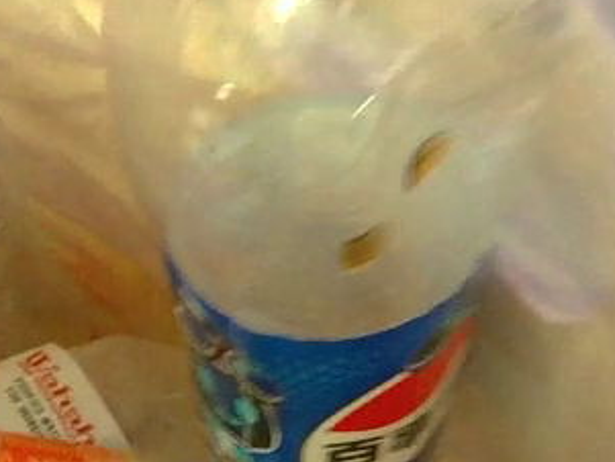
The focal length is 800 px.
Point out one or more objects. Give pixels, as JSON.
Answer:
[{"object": "upright blue-labelled bottle", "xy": [338, 379]}]

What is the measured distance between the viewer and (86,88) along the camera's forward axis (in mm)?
188

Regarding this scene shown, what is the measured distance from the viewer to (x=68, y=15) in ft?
0.581

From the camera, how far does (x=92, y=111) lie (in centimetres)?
19.1

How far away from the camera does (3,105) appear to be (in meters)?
0.187
